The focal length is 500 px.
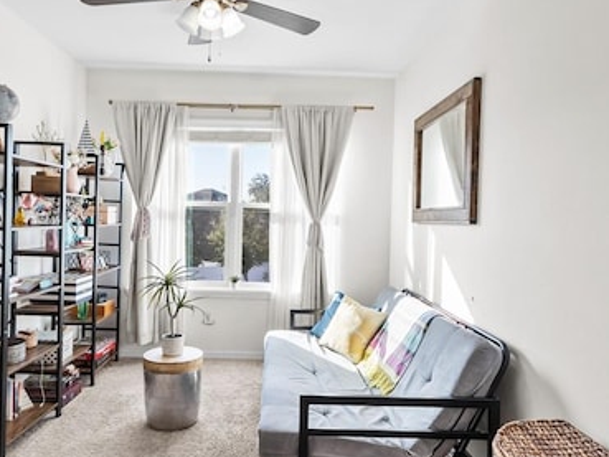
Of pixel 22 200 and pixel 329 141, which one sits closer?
pixel 22 200

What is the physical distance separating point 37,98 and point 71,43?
524 mm

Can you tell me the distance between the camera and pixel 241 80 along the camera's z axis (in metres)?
4.30

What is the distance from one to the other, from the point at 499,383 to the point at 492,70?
145cm

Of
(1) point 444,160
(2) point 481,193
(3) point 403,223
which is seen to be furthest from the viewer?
(3) point 403,223

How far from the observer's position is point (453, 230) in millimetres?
2916

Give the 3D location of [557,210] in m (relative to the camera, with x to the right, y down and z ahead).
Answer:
(0.92, -0.07, 1.85)

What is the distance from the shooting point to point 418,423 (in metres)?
2.21

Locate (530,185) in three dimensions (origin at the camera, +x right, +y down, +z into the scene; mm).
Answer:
(914, -174, 2052)

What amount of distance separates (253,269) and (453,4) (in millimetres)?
2639

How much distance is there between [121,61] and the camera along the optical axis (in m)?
4.08

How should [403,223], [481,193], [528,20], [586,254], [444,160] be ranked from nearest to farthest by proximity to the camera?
1. [586,254]
2. [528,20]
3. [481,193]
4. [444,160]
5. [403,223]

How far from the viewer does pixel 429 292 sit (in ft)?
10.8

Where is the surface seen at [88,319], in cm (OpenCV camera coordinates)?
(-166, 70, 377)

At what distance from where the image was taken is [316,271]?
426cm

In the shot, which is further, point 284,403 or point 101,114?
point 101,114

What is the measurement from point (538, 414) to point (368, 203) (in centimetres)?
265

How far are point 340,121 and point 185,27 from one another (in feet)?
6.79

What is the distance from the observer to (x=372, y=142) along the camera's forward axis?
4.40 m

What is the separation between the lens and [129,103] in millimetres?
4202

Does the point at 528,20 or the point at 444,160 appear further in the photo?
the point at 444,160

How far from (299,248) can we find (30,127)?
7.40ft

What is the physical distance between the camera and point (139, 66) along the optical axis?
416 centimetres
